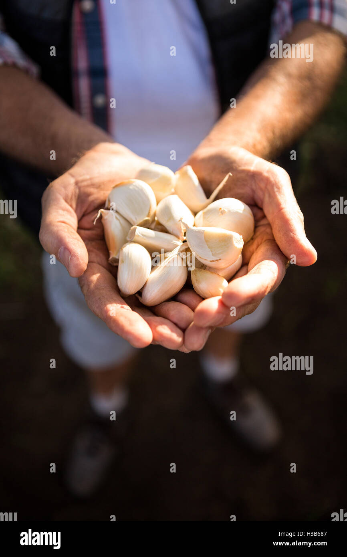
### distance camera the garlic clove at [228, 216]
37.5 cm

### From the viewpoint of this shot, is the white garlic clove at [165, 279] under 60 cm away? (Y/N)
Y

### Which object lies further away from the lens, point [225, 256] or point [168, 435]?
point [168, 435]

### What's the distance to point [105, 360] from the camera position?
50.1 cm

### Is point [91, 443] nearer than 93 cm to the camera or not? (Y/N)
Y

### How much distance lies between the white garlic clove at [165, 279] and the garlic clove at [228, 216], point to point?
5.5 cm

